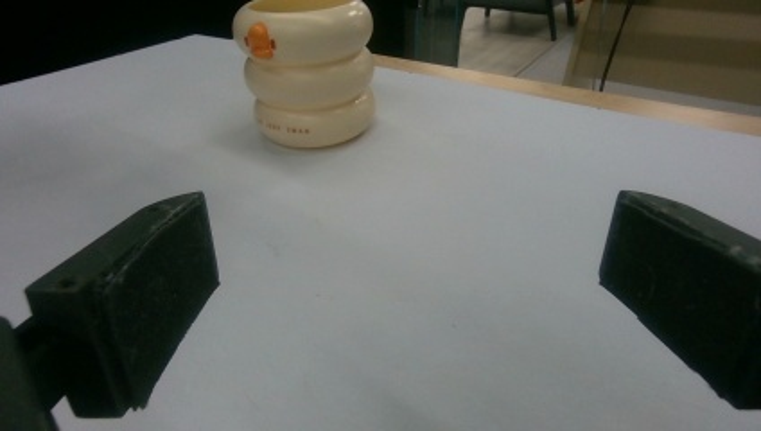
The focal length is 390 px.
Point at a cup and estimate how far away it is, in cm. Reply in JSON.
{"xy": [302, 38], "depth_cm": 25.6}
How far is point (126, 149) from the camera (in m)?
0.327
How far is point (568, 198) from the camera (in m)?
0.251
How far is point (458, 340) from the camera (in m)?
0.173
